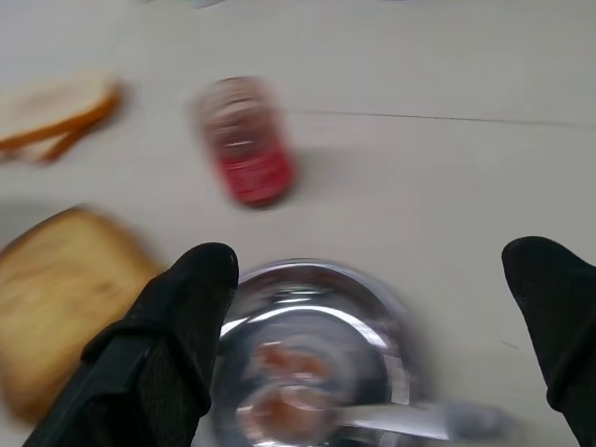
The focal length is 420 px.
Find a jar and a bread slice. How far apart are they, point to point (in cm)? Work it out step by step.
Jar: at (244, 140), depth ≈ 26.3 cm
Bread slice: at (38, 112), depth ≈ 40.3 cm
Offset in the image plane ≈ 24.0 cm
Depth offset = 40.3 − 26.3 = 14.0 cm
Straight-line distance = √(offset in the image plane² + depth offset²) = √(24.0² + 14.0²) = 27.8 cm
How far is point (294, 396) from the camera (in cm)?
21.5
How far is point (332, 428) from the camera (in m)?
0.196
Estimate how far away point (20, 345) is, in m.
0.245
